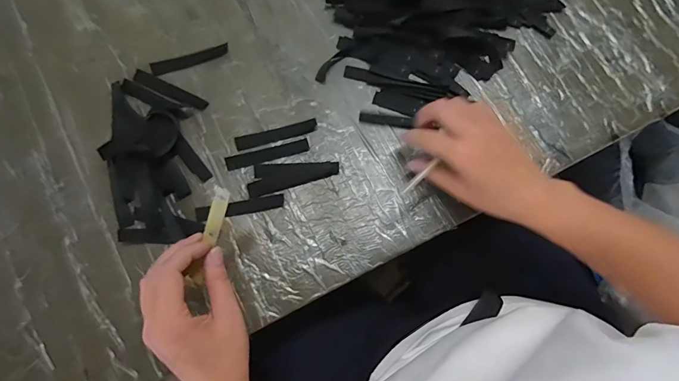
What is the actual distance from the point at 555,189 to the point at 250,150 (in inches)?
11.94

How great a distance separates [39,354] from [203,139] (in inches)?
10.22

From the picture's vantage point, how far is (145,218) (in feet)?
1.317

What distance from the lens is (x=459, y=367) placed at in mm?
283

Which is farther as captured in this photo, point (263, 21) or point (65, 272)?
point (263, 21)

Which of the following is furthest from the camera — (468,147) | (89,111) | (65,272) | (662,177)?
(662,177)

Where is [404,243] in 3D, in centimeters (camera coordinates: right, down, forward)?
(6.7, 5.6, 40.1)

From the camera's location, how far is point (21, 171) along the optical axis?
0.417 meters

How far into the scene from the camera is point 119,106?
434 millimetres

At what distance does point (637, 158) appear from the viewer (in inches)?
26.23

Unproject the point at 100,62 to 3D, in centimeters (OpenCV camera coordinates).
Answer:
(-27.7, -14.8, 44.8)

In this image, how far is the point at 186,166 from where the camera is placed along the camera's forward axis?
0.418 m

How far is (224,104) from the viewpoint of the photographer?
17.19 inches

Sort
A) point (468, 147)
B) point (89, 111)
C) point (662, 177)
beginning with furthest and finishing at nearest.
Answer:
point (662, 177) → point (89, 111) → point (468, 147)

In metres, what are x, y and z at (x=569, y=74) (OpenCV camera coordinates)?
(0.265, -0.134, 0.441)

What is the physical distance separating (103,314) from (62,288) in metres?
0.050

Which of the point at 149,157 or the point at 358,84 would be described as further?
the point at 358,84

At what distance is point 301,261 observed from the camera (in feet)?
1.301

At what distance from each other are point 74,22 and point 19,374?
1.259 ft

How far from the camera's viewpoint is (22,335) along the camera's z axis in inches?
14.73

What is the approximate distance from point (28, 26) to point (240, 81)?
0.844ft

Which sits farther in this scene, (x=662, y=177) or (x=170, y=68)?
(x=662, y=177)

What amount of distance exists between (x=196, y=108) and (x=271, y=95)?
3.36 inches
